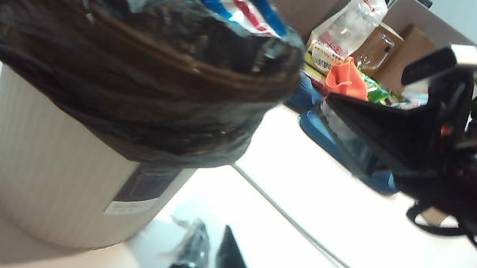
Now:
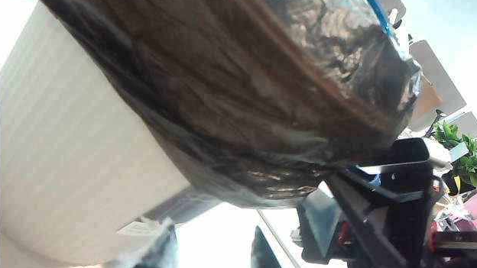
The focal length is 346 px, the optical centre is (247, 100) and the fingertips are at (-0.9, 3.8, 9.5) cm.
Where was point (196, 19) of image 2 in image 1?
[78, 43]
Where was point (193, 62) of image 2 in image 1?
[93, 71]
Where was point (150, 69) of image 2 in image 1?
[70, 84]
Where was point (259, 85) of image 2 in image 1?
[134, 76]
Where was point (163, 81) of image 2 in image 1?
[80, 90]
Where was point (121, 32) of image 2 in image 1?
[43, 63]
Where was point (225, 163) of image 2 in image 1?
[140, 136]
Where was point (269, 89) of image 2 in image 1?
[141, 78]
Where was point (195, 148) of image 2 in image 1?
[115, 131]
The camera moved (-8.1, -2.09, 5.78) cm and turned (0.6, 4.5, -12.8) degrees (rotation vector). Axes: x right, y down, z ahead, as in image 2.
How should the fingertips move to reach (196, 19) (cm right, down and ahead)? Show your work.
Same point in image 1: (78, 43)
Lens distortion: small
With the camera's turn undone = (78, 43) rotated by (-0.6, -4.5, 12.8) degrees = (61, 4)
Shift in x = 61 - 196 = -135 px
Pixels from centre = 61 - 247 = -186 px
Depth = (focal length * move right - pixels from centre * move ahead) / shift = (346 * (-8.1) - (-186) * 5.78) / (-135) = (-2802.6 - (-1075.08)) / (-135) = -1727.52 / (-135) = 12.8 cm
Right of the camera = (x - centre x) * depth / focal length = (196 - 247) * 12.8 / 346 = -1.9 cm
Down from the camera = (y - centre y) * depth / focal length = (19 - 100) * 12.8 / 346 = -3.0 cm
Offset = (right, down, depth) - fingertips = (-1.9, -3.0, 12.8) - (-0.9, 3.8, 9.5) = (-1.0, -6.8, 3.3) cm
If I closed now, would that point be between the fingertips? no
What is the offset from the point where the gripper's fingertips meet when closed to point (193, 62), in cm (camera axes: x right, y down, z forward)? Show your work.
Same point in image 1: (93, 71)
Lens distortion: small
With the camera's turn undone = (93, 71) rotated by (-0.6, -4.5, 12.8) degrees = (70, 36)
Shift in x = 70 - 193 = -123 px
Pixels from centre = 70 - 247 = -177 px
Depth = (focal length * move right - pixels from centre * move ahead) / shift = (346 * (-8.1) - (-177) * 5.78) / (-123) = (-2802.6 - (-1023.06)) / (-123) = -1779.54 / (-123) = 14.5 cm
Right of the camera = (x - centre x) * depth / focal length = (193 - 247) * 14.5 / 346 = -2.3 cm
Down from the camera = (y - centre y) * depth / focal length = (62 - 100) * 14.5 / 346 = -1.6 cm
Offset = (right, down, depth) - fingertips = (-2.3, -1.6, 14.5) - (-0.9, 3.8, 9.5) = (-1.4, -5.4, 5.0) cm
If I closed now, would that point be between the fingertips? no
